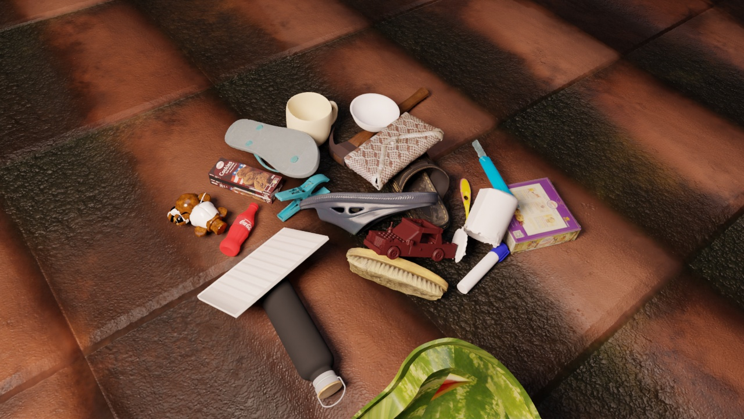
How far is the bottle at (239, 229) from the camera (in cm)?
101.9
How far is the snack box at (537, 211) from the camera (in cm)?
108.4
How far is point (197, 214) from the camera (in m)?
0.99
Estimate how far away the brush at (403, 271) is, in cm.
96.4
